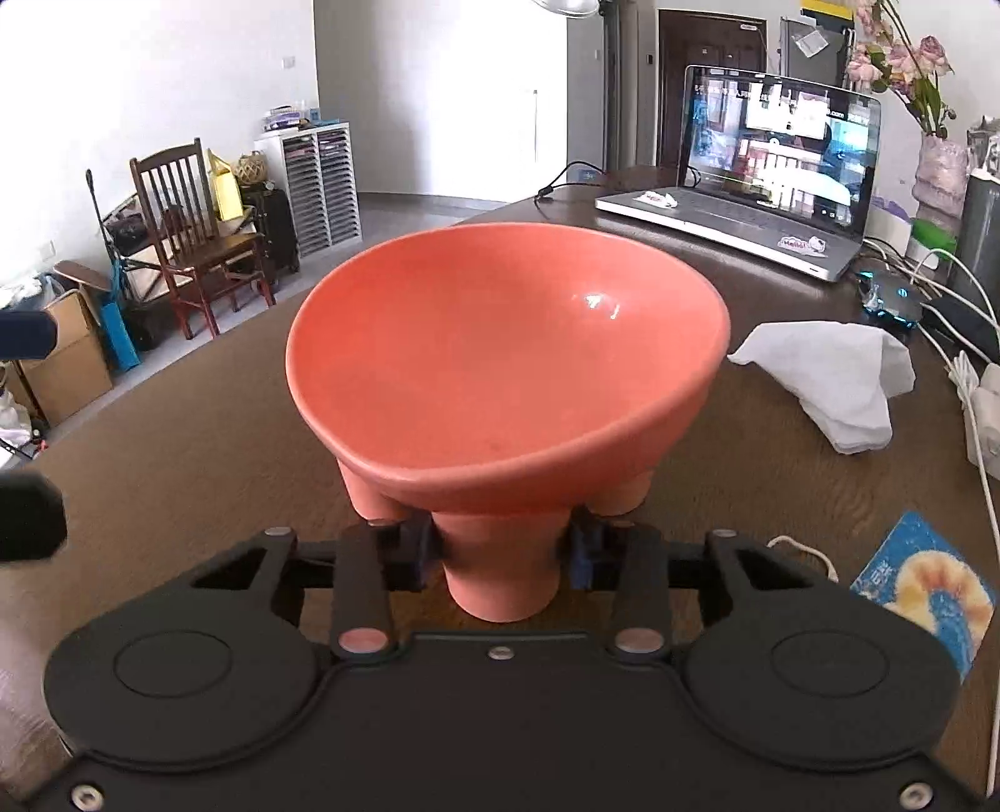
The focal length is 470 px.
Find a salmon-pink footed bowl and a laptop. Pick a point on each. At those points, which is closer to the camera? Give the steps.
Salmon-pink footed bowl: pixel (494, 376), depth ≈ 15.8 cm
Laptop: pixel (775, 167), depth ≈ 52.9 cm
Compare the depths: 15.8 < 52.9
Closer to the camera: salmon-pink footed bowl
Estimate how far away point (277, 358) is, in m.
0.278
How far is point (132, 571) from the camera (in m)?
0.139
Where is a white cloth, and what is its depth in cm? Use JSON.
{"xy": [842, 370], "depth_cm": 20.0}
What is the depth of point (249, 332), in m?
0.315
